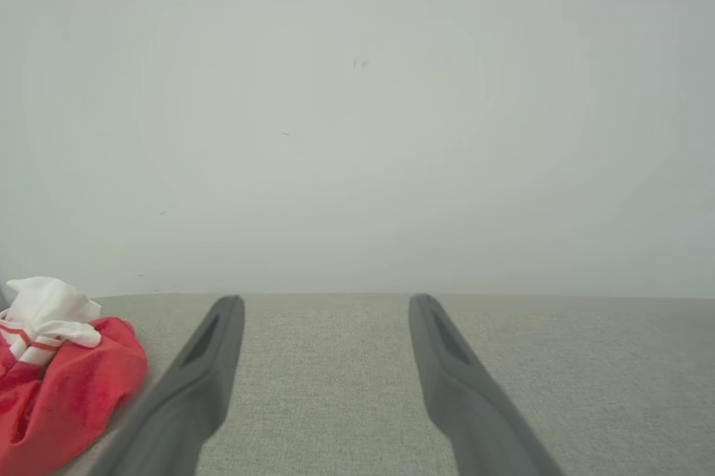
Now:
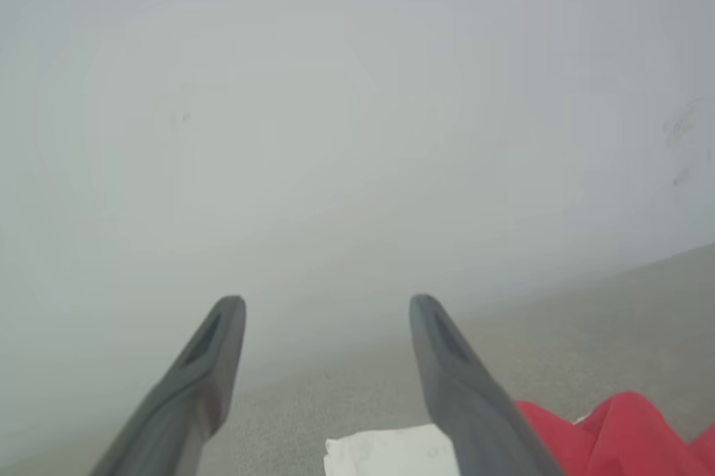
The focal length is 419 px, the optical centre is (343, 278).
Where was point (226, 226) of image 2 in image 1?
[365, 159]
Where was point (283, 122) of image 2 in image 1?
[436, 77]
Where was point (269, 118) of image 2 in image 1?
[424, 71]
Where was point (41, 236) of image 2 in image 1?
[224, 137]
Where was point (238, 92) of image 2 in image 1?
[404, 45]
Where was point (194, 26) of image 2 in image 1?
out of view
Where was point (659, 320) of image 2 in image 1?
out of view
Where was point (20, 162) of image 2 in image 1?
[225, 74]
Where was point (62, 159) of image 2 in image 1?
[256, 77]
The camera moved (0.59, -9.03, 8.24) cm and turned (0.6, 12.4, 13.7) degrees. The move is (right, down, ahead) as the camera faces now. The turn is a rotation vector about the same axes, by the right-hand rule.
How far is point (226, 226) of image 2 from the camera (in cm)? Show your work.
Same point in image 1: (365, 159)
Lens distortion: small
With the camera's turn undone = (365, 159) rotated by (-0.6, -12.4, -13.7) degrees = (246, 171)
Parallax in y = 171 - 226 = -55 px
Pixels from centre = 171 - 278 = -107 px
Depth = (focal length * move down - pixels from centre * move ahead) / parallax = (419 * (-9.03) - (-107) * 8.24) / (-55) = (-3783.57 - (-881.68)) / (-55) = -2901.89 / (-55) = 52.8 cm
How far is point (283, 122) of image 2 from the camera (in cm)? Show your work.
Same point in image 1: (436, 77)
Lens distortion: small
With the camera's turn undone = (436, 77) rotated by (-0.6, -12.4, -13.7) degrees = (296, 79)
Parallax in y = 79 - 122 = -43 px
Pixels from centre = 79 - 278 = -199 px
Depth = (focal length * move down - pixels from centre * move ahead) / parallax = (419 * (-9.03) - (-199) * 8.24) / (-43) = (-3783.57 - (-1639.76)) / (-43) = -2143.81 / (-43) = 49.9 cm
